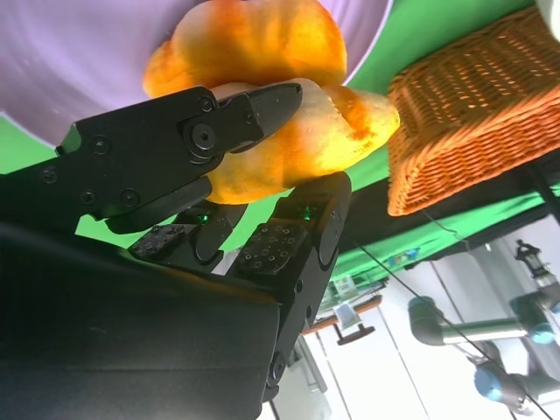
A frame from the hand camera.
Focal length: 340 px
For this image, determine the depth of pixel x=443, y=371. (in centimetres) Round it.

~167 cm.

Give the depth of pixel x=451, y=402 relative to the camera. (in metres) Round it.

~1.63 m.

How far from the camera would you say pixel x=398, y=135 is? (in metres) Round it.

~0.27 m.

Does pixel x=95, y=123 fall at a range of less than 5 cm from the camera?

Nope.

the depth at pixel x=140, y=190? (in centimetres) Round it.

~7 cm.

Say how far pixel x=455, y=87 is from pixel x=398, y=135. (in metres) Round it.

~0.05 m.

